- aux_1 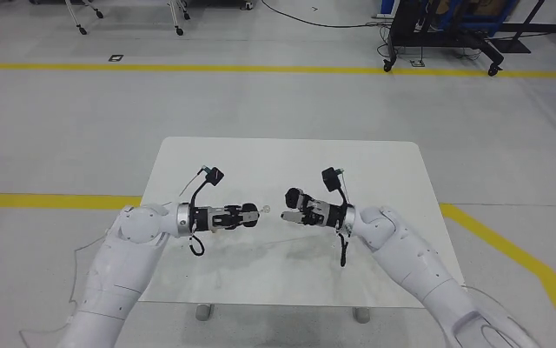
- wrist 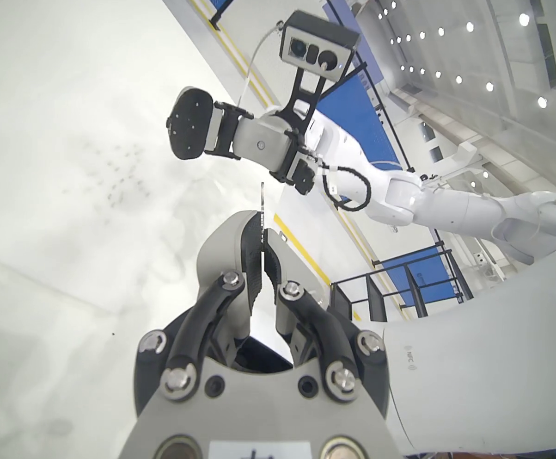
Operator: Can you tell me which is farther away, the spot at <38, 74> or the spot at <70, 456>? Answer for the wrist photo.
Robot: The spot at <38, 74>
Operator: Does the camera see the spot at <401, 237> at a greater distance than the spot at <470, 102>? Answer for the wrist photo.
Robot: No
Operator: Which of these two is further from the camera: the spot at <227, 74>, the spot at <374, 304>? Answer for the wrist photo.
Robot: The spot at <227, 74>
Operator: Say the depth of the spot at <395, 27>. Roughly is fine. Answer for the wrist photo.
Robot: 5.2 metres
